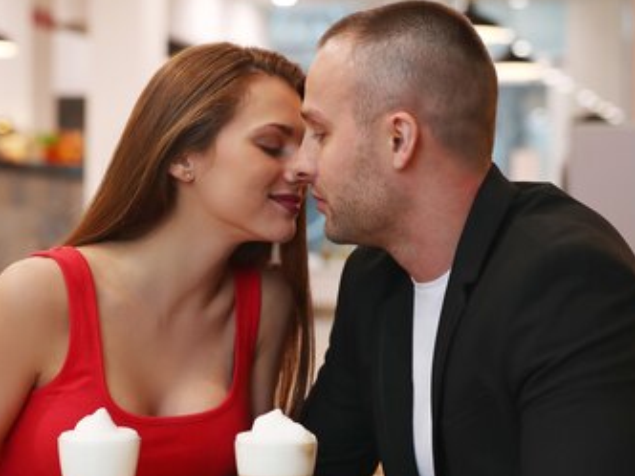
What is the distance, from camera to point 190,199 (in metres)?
1.96

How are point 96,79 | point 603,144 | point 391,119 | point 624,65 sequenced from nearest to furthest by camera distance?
point 391,119
point 603,144
point 96,79
point 624,65

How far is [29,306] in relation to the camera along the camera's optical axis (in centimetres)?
180

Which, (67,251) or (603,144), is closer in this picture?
(67,251)

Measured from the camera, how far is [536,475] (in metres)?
1.40

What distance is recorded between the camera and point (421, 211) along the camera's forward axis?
1.66m

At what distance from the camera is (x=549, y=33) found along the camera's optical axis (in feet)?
65.3

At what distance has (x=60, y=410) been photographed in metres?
1.81

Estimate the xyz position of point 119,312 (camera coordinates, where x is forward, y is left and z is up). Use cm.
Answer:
(189, 26, -10)

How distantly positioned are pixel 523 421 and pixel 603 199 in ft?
12.1

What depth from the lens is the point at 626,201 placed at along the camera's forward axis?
5.00 m

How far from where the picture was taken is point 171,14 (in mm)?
13295

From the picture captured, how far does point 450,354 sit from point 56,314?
21.5 inches

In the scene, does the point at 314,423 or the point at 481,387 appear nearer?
the point at 481,387

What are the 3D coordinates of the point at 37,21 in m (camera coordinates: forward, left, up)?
(11.94, 2.32, 1.79)

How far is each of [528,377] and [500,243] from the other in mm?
193

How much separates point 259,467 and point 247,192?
1.98 feet

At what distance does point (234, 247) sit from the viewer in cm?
198

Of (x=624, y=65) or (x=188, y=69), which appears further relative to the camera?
(x=624, y=65)

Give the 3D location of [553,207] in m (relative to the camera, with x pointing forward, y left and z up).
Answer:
(1.64, -0.27, 0.03)

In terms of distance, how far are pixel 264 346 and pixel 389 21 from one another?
22.9 inches

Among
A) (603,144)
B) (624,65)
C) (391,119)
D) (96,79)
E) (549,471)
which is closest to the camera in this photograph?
(549,471)

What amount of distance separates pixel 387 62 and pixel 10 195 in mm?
8698
